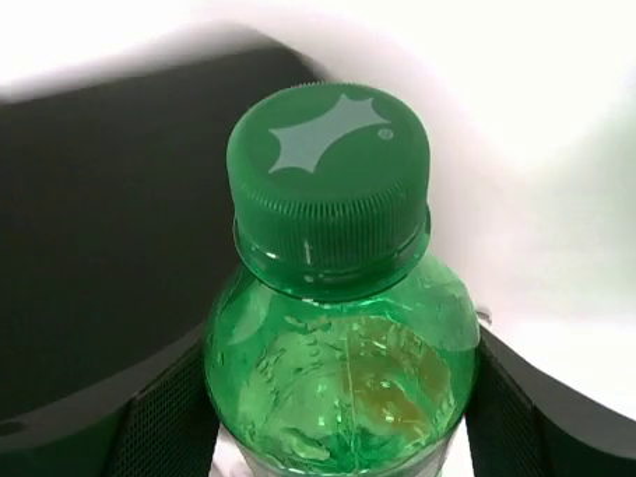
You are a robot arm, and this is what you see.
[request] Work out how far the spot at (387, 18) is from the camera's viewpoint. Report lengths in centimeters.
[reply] 31.5 centimeters.
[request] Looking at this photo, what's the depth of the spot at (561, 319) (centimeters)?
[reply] 32.8 centimeters.
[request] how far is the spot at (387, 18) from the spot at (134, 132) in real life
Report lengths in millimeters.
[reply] 153 millimeters.
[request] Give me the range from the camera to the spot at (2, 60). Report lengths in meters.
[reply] 0.738 meters.
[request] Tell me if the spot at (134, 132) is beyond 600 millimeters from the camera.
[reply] Nope.
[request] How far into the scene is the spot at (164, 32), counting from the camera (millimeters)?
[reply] 471 millimeters.
